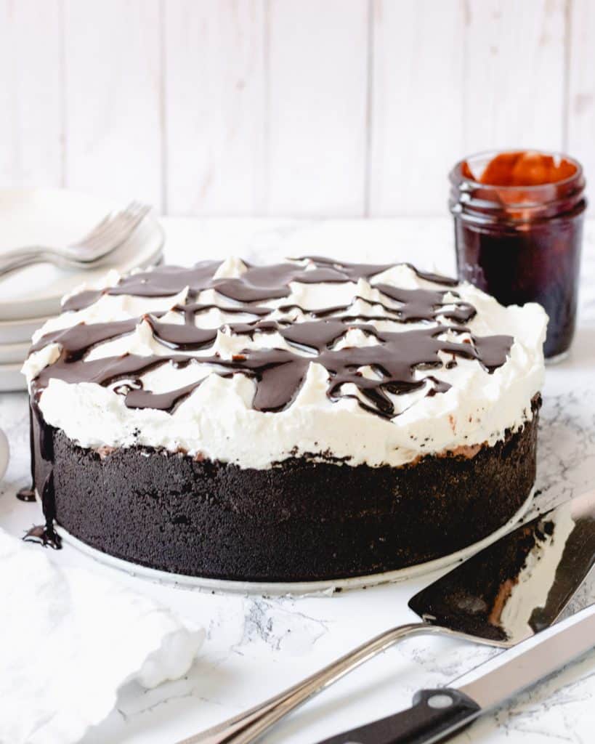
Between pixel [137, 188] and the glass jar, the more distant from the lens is pixel [137, 188].
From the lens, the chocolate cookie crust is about 30.7in away.
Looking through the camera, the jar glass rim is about 40.9in away.
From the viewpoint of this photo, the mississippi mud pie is 30.1in away.
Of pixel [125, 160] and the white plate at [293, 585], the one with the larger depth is pixel [125, 160].
